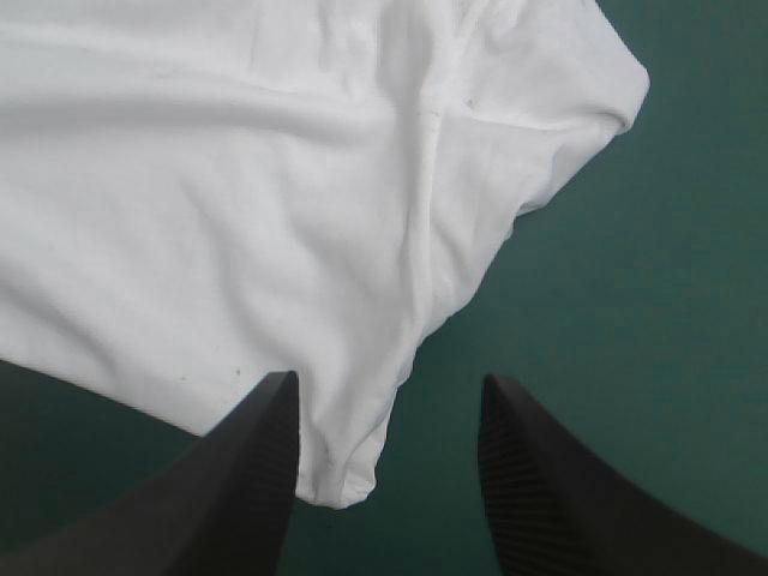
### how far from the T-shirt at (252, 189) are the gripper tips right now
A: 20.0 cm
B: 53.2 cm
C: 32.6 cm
A

